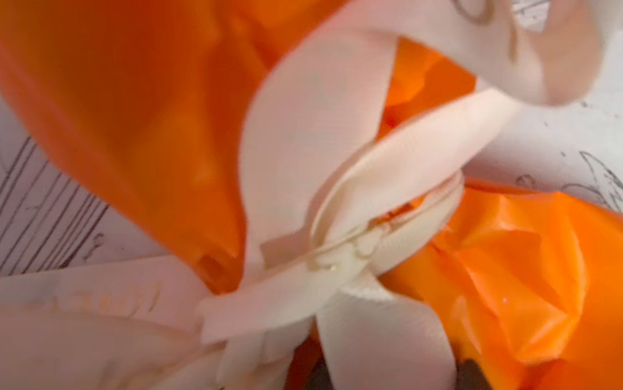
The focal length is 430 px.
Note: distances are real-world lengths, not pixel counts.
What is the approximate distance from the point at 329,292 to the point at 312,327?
11mm

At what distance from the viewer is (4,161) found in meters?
0.16

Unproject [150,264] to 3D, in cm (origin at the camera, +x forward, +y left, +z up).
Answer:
(15.2, 4.8, -1.9)

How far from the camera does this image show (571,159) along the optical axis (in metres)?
0.12

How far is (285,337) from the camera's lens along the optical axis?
8.8cm

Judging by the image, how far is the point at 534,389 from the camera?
4.22 inches

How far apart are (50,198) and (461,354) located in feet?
0.45

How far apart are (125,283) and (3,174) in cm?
5.4

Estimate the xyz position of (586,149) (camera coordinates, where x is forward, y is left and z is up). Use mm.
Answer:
(120, -86, 13)

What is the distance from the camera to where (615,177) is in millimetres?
118

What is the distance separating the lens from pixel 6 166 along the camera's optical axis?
163 mm

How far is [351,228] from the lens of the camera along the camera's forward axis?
0.07 metres

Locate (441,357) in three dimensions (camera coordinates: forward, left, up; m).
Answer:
(0.081, -0.025, -0.028)

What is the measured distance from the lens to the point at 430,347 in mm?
81

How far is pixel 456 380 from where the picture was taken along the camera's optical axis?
0.09 metres
